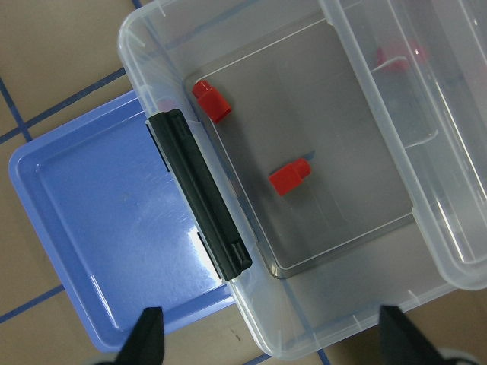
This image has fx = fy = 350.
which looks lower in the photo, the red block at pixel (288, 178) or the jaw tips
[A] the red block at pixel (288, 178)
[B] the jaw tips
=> B
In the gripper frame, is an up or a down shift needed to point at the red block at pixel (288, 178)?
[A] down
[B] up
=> B
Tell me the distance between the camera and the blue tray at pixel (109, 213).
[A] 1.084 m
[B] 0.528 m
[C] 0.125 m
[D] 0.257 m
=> B
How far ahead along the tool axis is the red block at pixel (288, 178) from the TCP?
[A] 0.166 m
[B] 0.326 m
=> B
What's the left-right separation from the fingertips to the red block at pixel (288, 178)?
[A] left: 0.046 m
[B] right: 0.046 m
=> B
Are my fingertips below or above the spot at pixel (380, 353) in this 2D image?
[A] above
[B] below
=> A
